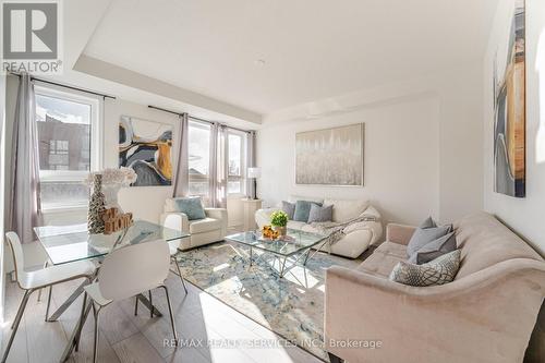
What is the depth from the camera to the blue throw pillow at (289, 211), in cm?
426.6
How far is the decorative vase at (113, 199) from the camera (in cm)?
210.5
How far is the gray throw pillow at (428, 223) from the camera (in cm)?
229.2
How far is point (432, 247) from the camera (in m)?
1.65
